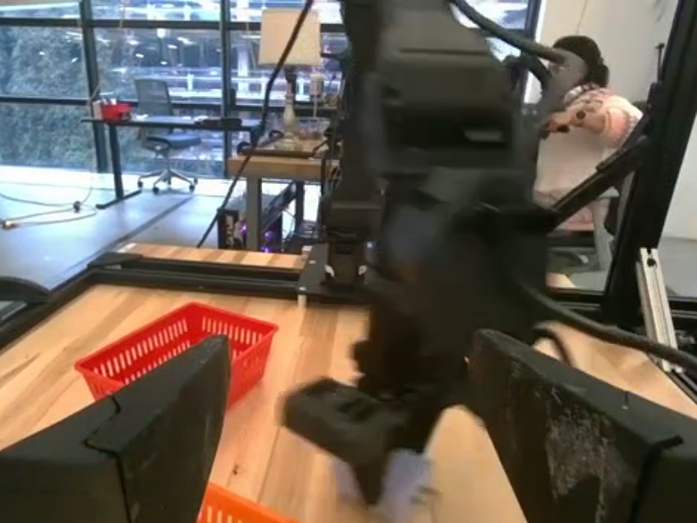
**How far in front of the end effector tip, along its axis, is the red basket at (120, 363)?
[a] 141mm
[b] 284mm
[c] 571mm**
b

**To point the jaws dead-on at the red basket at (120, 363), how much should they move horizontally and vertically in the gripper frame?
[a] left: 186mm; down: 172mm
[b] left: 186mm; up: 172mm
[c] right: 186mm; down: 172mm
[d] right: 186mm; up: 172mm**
a

